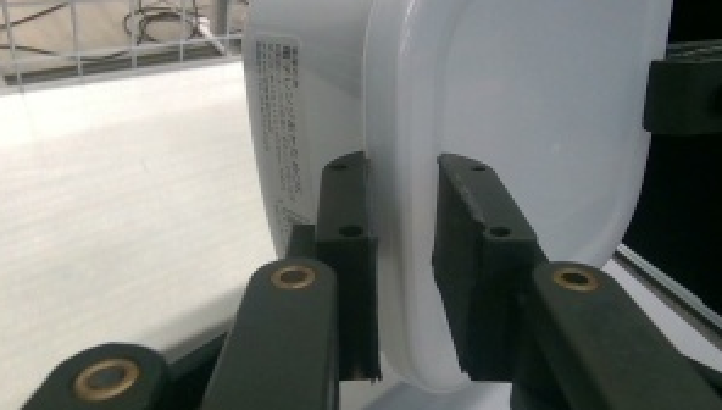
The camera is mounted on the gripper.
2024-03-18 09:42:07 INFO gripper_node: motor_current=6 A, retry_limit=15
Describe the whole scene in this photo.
Black gripper fingers are positioned on either side of the rim of a whitish plastic container, which has printed text on its side. A pale surface with a light wood-like look lies to the left, with a wire grid and some cables beyond it. The area at the right is mostly dark, with another black part reaching in at the edge.
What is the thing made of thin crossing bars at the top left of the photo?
It is a wire grid or mesh panel.
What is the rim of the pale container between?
The black gripper fingers
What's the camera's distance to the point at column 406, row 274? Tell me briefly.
Estimated at 121 millimetres.
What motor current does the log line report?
The log line reports a motor current of 6 A.
